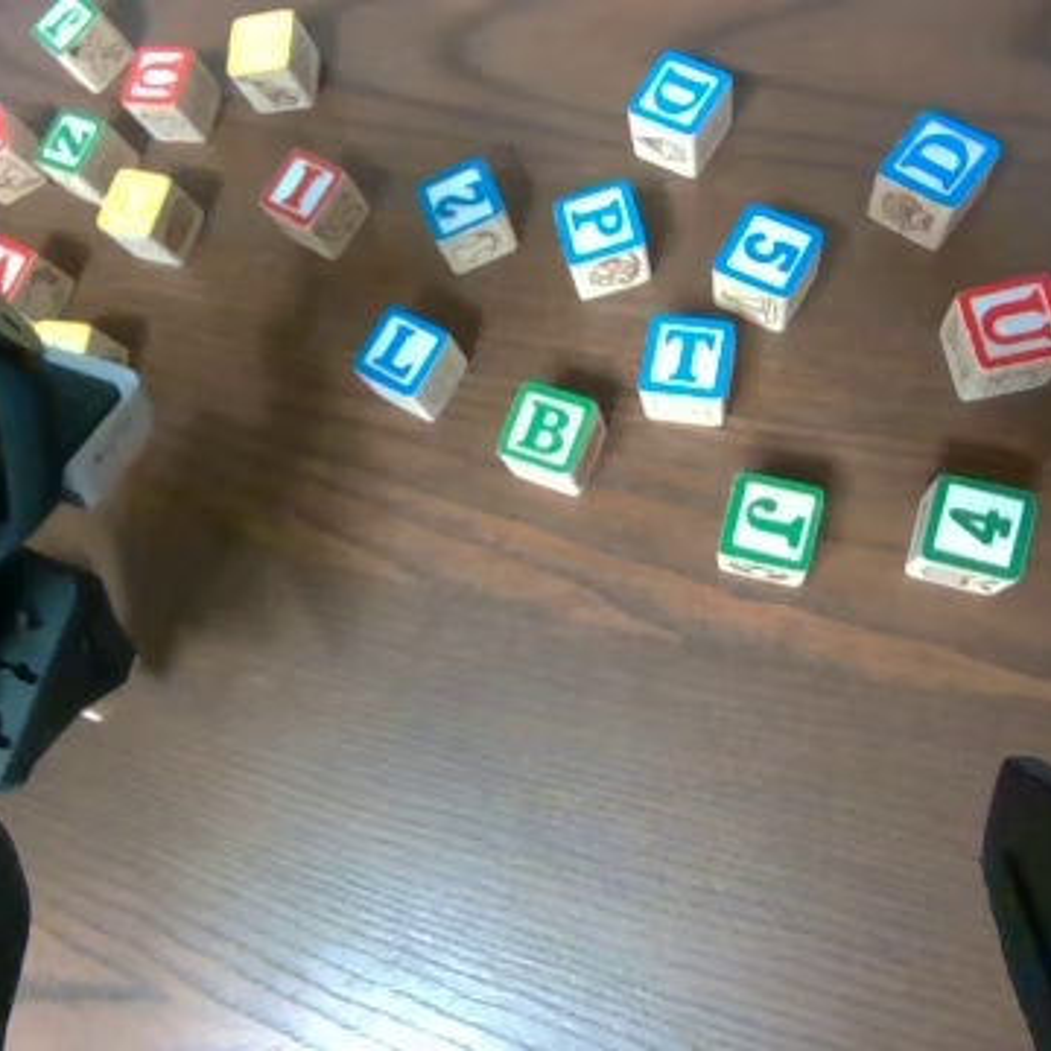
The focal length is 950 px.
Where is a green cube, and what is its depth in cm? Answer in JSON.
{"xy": [970, 538], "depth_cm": 30.1}
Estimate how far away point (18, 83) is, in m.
0.500
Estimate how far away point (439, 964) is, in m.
0.343
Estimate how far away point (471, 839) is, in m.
0.350
